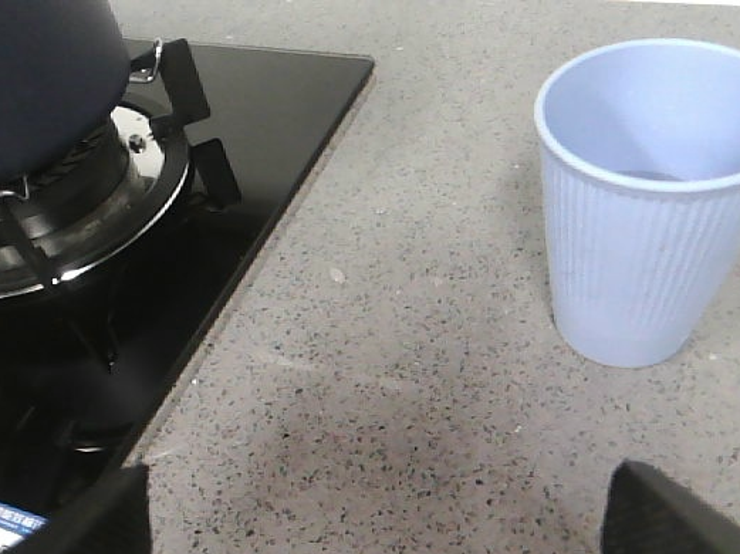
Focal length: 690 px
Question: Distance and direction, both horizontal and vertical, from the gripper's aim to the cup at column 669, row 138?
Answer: Just 11.2 cm right and 4.4 cm up.

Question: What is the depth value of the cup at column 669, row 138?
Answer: The camera is 27.2 cm from the cup at column 669, row 138.

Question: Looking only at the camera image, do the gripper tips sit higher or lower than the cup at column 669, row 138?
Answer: The gripper tips are lower in the camera image.

